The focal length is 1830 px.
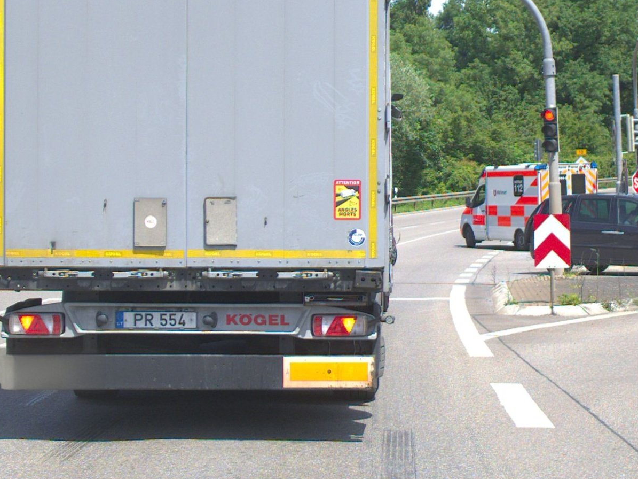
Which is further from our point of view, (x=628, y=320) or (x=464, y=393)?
(x=628, y=320)

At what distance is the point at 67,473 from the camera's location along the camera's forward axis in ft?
35.2

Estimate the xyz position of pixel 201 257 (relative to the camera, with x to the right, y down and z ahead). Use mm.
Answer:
(-741, 114, 11472)

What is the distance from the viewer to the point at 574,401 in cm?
1428

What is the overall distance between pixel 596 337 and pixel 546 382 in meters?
5.50

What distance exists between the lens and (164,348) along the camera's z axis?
12.4 metres

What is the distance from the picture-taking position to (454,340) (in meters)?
20.5

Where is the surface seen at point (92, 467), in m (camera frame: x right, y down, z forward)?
(-1.35, 1.35, 10.89)

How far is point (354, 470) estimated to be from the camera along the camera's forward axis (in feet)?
35.6

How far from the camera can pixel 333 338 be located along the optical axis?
1409 cm

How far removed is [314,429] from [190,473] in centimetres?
139

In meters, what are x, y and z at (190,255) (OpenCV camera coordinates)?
(-0.80, 0.10, 11.42)

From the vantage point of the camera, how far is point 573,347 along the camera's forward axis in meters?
19.8

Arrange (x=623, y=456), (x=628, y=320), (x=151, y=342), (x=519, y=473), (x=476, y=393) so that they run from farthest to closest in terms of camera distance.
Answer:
(x=628, y=320) > (x=476, y=393) > (x=151, y=342) > (x=623, y=456) > (x=519, y=473)

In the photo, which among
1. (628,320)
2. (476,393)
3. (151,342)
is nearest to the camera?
(151,342)

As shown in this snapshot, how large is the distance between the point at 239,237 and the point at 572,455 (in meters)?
2.52

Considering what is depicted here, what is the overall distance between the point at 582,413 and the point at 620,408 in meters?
0.48

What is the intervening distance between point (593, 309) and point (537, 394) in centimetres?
1047

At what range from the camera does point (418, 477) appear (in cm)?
1048

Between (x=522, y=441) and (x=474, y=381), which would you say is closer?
(x=522, y=441)

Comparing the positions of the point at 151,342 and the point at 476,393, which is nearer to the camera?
the point at 151,342

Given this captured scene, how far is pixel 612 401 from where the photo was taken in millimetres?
14391

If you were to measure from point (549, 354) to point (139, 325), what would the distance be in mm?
8170
